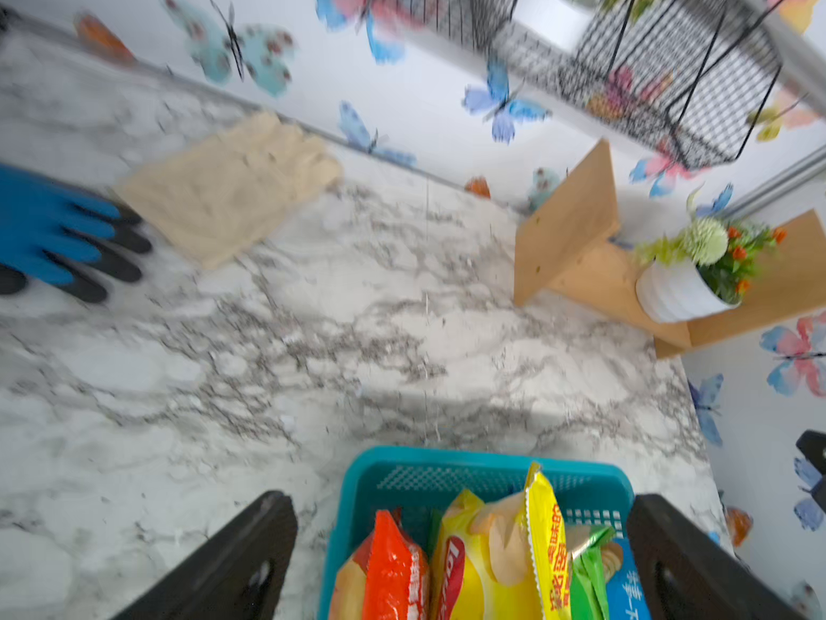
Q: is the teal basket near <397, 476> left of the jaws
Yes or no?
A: yes
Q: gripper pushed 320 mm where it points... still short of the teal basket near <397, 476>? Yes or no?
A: no
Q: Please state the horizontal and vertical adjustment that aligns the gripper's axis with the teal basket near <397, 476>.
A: left by 65 mm, then down by 225 mm
